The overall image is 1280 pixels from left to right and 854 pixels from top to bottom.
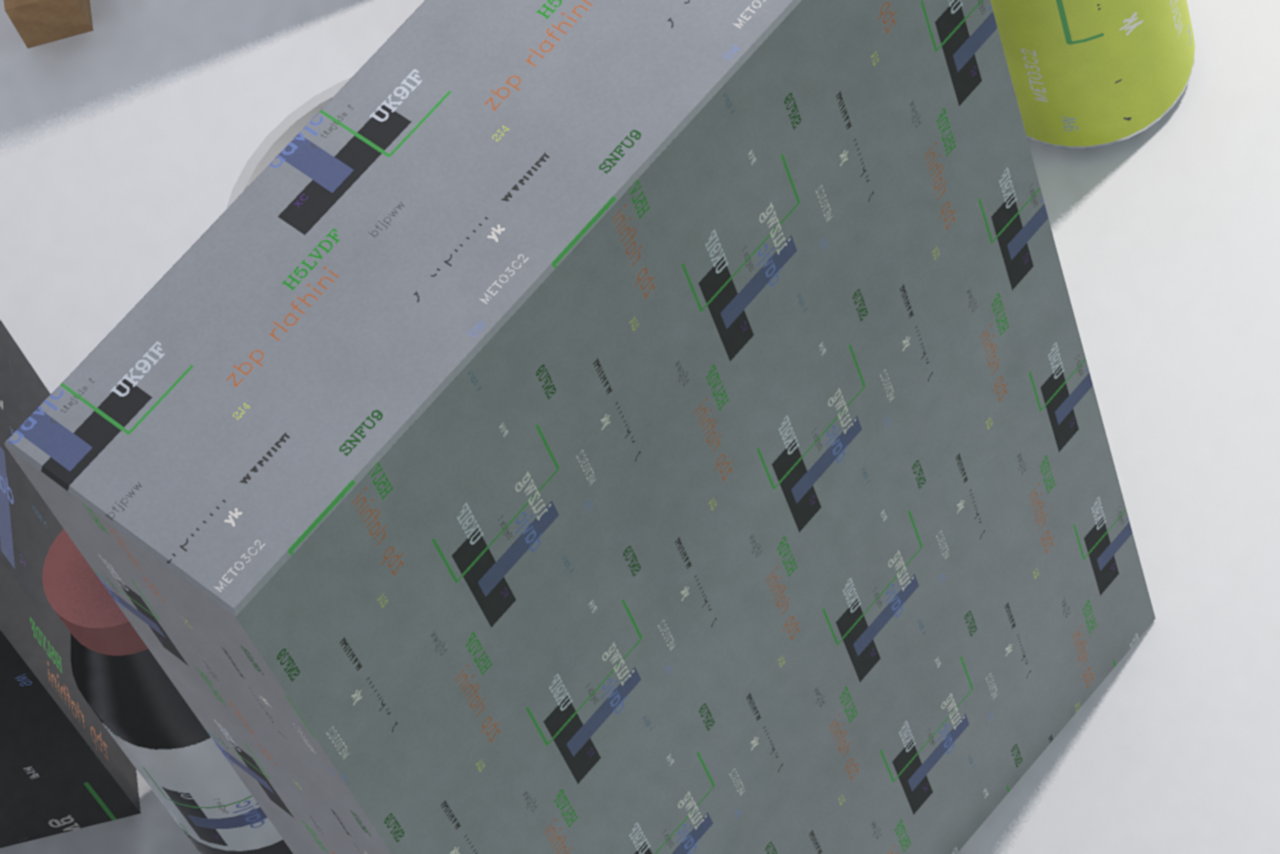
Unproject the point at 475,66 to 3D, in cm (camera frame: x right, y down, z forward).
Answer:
(-2.8, -6.2, 74.9)

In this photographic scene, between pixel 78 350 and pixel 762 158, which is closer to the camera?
pixel 762 158

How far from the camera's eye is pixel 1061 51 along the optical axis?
1.028 metres

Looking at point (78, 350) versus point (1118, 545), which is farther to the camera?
point (78, 350)

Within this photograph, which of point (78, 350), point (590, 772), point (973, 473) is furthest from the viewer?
point (78, 350)

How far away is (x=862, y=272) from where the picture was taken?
0.807 m

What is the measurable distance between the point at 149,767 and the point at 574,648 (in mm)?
205

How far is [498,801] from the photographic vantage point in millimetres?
805

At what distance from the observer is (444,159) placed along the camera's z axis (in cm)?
74.0

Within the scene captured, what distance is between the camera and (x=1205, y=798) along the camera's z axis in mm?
976

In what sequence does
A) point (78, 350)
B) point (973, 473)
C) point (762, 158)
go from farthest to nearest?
point (78, 350) → point (973, 473) → point (762, 158)

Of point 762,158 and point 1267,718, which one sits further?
point 1267,718

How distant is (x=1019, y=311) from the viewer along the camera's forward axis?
865mm

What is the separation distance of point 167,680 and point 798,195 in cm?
23.4

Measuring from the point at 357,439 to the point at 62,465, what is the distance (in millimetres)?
51

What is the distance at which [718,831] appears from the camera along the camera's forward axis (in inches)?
34.74

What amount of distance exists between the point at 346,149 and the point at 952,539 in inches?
7.92

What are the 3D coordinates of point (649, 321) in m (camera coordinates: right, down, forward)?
(0.002, -0.018, 0.758)

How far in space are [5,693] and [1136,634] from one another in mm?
256

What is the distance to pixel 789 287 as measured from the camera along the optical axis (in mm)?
789

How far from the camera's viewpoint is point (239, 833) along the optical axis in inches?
39.32

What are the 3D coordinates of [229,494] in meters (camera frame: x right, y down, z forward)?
(-0.067, 0.011, 0.717)

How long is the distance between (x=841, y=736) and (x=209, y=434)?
222mm
